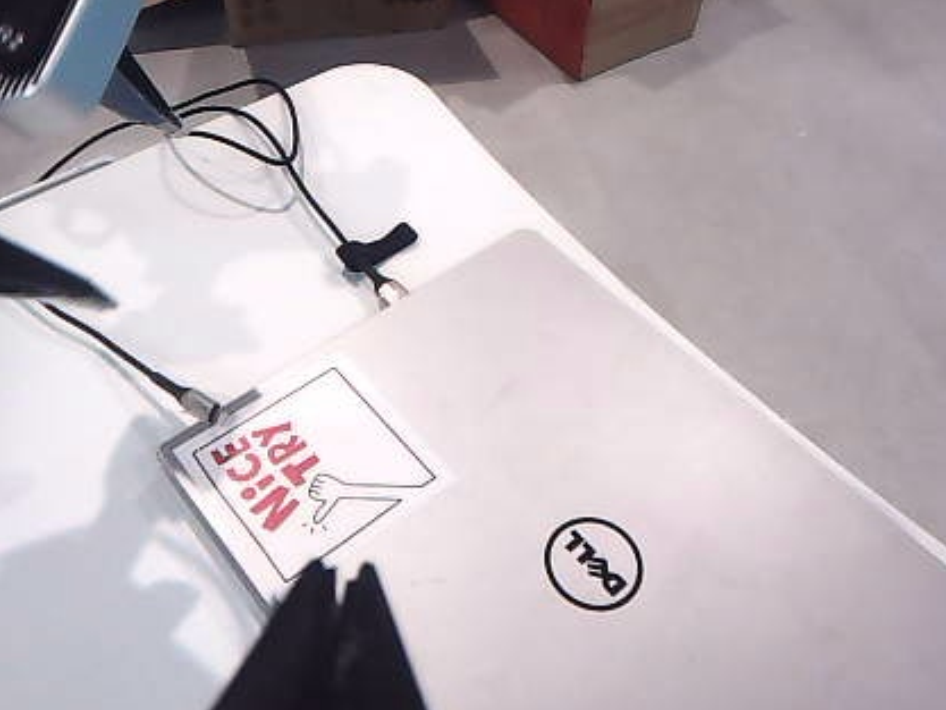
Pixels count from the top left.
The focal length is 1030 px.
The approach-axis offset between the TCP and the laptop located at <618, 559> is 229 millimetres.
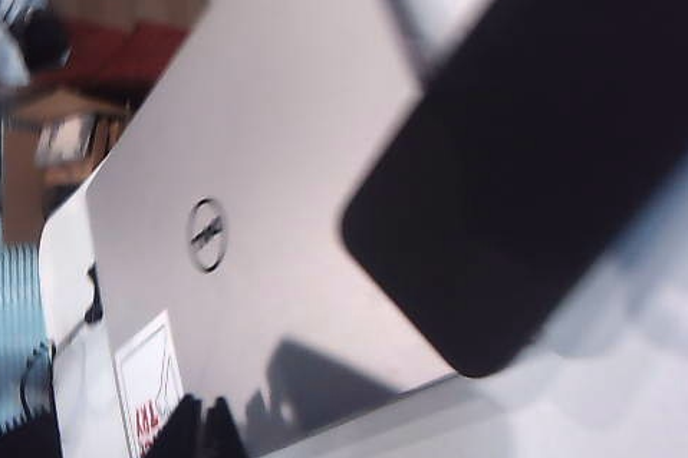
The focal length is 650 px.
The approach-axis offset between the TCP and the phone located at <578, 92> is 115 millimetres.
